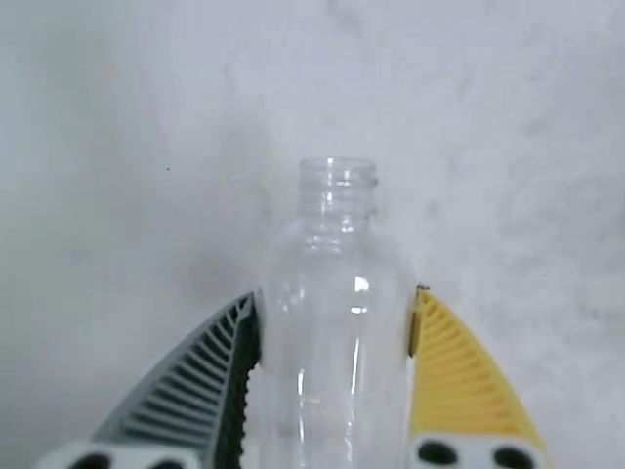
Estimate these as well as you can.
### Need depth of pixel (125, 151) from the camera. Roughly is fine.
~18 centimeters

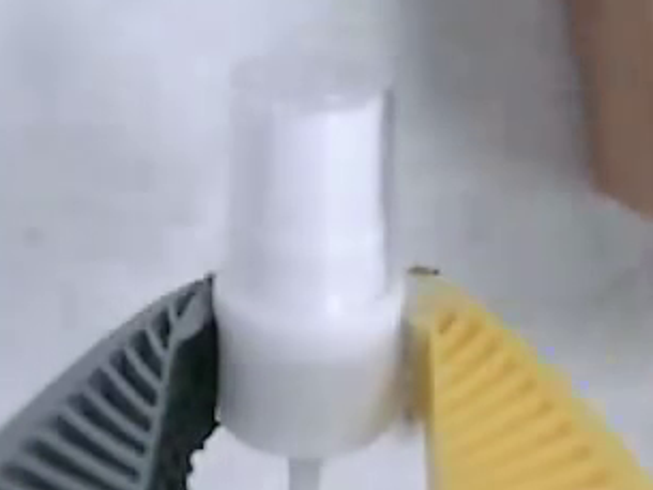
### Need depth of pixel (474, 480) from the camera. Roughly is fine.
~10 centimeters

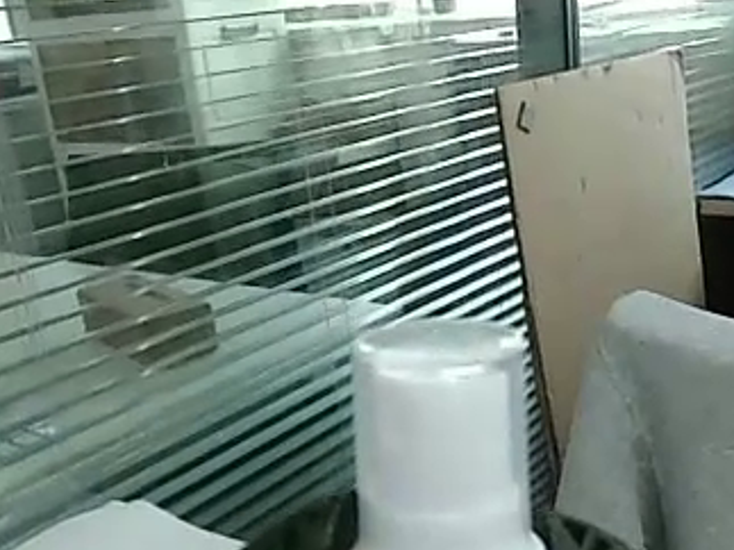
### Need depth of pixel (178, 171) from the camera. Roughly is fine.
~87 centimeters

